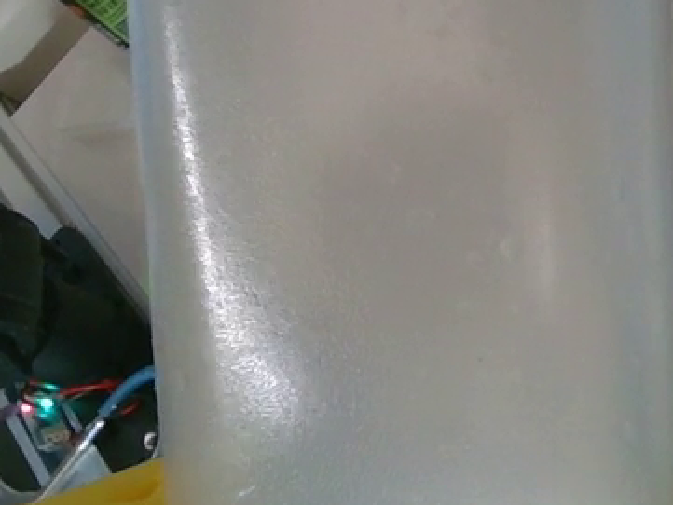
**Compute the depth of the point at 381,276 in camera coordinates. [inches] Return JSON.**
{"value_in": 2.4}

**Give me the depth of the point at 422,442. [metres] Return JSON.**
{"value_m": 0.061}

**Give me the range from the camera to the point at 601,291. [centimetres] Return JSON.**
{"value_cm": 6.1}

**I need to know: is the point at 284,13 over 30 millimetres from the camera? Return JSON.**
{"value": true}

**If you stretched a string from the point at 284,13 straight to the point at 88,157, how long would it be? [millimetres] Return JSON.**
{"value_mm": 545}

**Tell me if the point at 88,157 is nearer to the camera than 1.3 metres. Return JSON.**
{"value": true}

